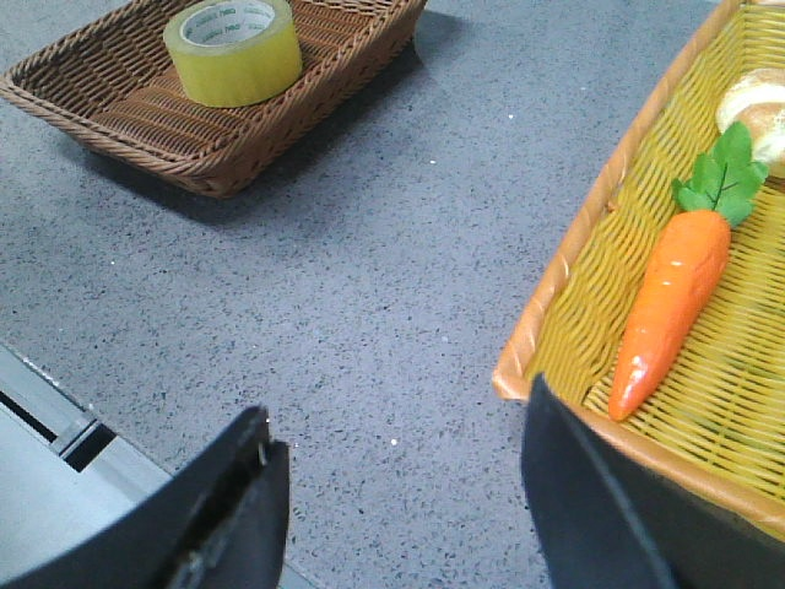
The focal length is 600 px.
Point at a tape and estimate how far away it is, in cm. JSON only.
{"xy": [233, 48], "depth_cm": 48.8}
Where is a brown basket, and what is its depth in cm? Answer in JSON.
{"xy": [104, 85], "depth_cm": 54.3}
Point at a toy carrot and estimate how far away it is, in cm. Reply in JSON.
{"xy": [688, 260], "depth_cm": 33.4}
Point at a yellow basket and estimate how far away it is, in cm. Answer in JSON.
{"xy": [709, 430], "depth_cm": 30.5}
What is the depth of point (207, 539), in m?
0.077
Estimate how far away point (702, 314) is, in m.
0.348
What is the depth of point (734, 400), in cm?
31.4
